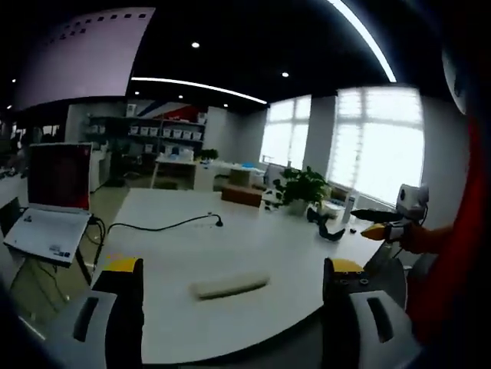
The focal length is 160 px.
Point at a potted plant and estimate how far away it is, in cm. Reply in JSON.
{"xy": [304, 187], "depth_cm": 111.4}
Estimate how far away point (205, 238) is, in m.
0.667
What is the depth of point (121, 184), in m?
3.306
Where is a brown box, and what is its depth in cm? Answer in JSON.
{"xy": [234, 194], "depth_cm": 121.5}
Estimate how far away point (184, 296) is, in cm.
34.5
